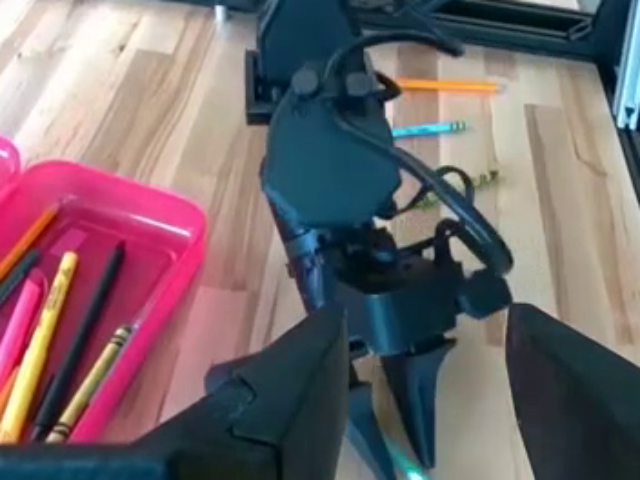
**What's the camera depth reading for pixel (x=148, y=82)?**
~553 millimetres.

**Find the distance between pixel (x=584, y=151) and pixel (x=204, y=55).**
~378 millimetres.

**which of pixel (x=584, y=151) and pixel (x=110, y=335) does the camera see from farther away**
Pixel (x=584, y=151).

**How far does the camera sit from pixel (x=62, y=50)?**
~573 millimetres.

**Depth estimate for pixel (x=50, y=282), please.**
~418 millimetres.

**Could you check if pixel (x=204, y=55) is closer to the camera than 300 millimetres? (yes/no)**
No.

